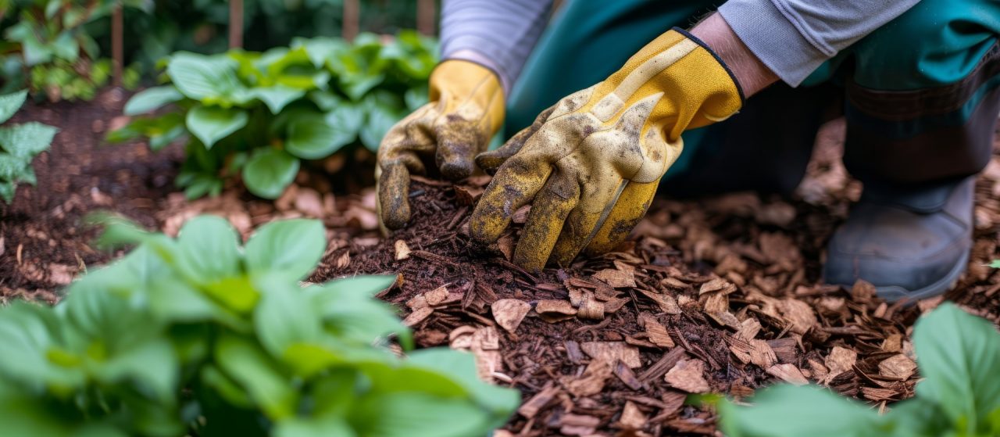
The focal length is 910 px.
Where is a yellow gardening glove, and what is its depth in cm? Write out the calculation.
Pixel: (602, 153)
Endpoints: (480, 241), (714, 57)
Size in pixels = √((714 − 480)² + (241 − 57)²) = 298 px
Real size ≈ 22.6 cm
Depth = focal length × real size / size in pixels = 910 × 22.6 / 298 = 69.0 cm
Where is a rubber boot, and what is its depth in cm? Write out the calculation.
Pixel: (905, 241)
Endpoints: (823, 271), (971, 215)
Size in pixels = √((971 − 823)² + (271 − 215)²) = 158 px
Real size ≈ 14.7 cm
Depth = focal length × real size / size in pixels = 910 × 14.7 / 158 = 84.7 cm
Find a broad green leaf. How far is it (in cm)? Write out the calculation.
Pixel: (467, 380)
Endpoints: (413, 351), (515, 409)
Size in pixels = √((515 − 413)² + (409 − 351)²) = 117 px
Real size ≈ 6.3 cm
Depth = focal length × real size / size in pixels = 910 × 6.3 / 117 = 49.0 cm
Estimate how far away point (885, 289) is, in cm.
83.1
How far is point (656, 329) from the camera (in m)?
0.66
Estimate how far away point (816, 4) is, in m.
0.68
